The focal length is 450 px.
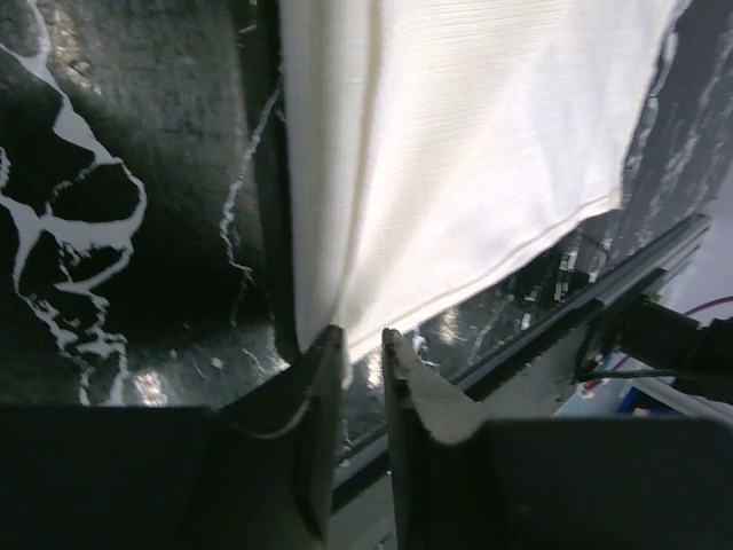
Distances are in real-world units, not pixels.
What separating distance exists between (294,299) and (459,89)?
0.09 metres

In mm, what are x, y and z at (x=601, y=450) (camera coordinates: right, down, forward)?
(17, 13, 33)

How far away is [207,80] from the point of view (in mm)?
98

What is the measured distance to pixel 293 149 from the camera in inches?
4.71

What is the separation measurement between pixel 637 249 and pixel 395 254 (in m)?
0.37

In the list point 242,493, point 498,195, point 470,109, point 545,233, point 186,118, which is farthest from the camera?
point 545,233

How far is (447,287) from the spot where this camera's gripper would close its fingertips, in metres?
0.06

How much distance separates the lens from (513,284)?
259 mm

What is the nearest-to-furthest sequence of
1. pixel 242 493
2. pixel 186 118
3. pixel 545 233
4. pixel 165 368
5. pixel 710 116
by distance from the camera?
pixel 242 493 → pixel 186 118 → pixel 165 368 → pixel 545 233 → pixel 710 116

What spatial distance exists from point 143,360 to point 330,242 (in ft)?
0.20

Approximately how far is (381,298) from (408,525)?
101 mm

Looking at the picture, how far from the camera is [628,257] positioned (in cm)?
41.9

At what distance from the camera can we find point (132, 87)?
0.09m

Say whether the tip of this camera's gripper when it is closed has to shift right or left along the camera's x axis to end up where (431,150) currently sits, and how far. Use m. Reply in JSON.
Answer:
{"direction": "right", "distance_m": 0.023}

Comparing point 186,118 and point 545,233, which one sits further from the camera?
point 545,233

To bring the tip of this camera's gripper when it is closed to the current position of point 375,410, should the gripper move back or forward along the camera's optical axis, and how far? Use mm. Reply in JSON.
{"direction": "forward", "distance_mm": 62}

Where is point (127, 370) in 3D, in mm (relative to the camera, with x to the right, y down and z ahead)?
(-62, 24, 115)

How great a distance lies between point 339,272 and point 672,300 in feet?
2.46

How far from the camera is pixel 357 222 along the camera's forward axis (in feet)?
0.45

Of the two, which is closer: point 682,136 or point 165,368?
point 165,368

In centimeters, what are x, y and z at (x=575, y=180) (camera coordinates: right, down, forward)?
(11.3, -5.4, 24.2)

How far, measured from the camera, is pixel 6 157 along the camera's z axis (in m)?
0.08

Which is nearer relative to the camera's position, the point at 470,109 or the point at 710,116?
the point at 470,109

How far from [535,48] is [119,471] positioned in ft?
0.62

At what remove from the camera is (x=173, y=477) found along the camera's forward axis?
0.104 ft

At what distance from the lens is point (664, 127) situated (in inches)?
12.87

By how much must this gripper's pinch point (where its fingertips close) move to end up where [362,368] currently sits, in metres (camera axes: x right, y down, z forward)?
(-0.001, 0.018, 0.039)
